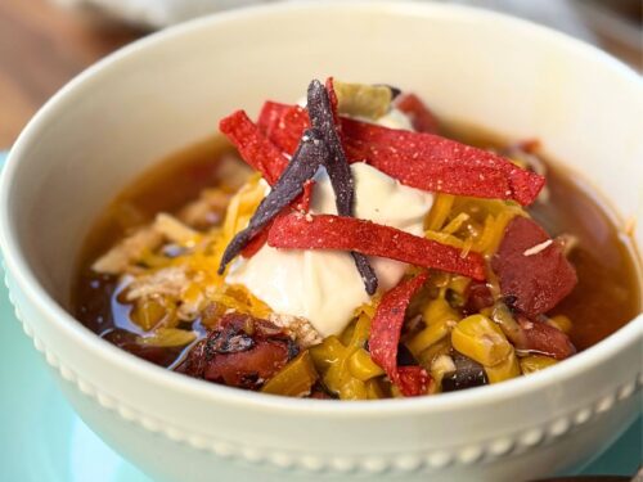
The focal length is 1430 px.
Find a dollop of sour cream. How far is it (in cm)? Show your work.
Location: (335, 270)
Endpoints: (273, 309), (407, 126)
Size in pixels = √((407 − 273)² + (309 − 126)²) = 227 px
True size ≈ 4.3 cm
Depth = focal length × true size ÷ size in pixels = 1430 × 4.3 ÷ 227 = 27.1 cm
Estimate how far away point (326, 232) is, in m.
0.264
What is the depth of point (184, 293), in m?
0.290
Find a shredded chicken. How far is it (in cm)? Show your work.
Location: (143, 244)
Endpoints: (93, 269), (183, 224)
Size in pixels = √((183 − 93)² + (269 − 224)²) = 101 px
True size ≈ 2.2 cm
Depth = focal length × true size ÷ size in pixels = 1430 × 2.2 ÷ 101 = 31.1 cm
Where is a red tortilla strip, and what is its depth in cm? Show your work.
Location: (414, 157)
Endpoints: (260, 118), (540, 188)
Size in pixels = √((540 − 260)² + (188 − 118)²) = 289 px
True size ≈ 5.7 cm
Depth = focal length × true size ÷ size in pixels = 1430 × 5.7 ÷ 289 = 28.2 cm
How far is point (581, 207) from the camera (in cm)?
31.8
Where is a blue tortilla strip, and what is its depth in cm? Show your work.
Location: (338, 167)
Endpoints: (315, 80), (372, 293)
Size in pixels = √((372 − 315)² + (293 − 80)²) = 220 px
True size ≈ 4.2 cm
Depth = focal length × true size ÷ size in pixels = 1430 × 4.2 ÷ 220 = 27.3 cm
